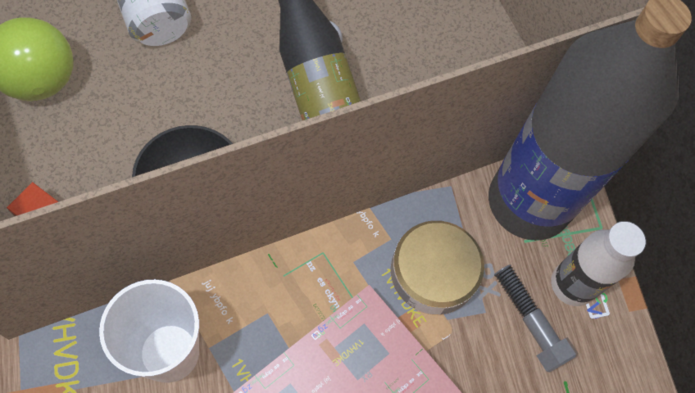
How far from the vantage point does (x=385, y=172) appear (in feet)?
2.26

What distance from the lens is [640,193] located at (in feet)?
3.33

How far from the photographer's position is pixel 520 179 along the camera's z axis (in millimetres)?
679

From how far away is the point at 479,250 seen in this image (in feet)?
2.34

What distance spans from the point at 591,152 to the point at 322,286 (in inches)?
11.07

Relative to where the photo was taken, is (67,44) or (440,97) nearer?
(440,97)

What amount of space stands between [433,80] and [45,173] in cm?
41.1

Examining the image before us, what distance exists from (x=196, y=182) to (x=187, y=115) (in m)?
0.25

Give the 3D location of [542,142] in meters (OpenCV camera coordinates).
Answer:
(0.158, -0.043, 0.616)

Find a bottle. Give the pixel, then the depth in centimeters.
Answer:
(590, 121), 54.9 centimeters

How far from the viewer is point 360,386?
2.174ft

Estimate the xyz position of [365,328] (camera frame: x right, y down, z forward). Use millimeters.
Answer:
(16, 119, 683)

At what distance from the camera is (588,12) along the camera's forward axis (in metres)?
0.71

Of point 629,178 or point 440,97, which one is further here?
point 629,178

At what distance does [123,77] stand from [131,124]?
2.23 inches

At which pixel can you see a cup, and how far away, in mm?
[152,331], 692 mm

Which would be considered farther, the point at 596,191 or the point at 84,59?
the point at 84,59

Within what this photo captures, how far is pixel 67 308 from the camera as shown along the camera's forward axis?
677mm

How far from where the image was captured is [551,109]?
585 mm
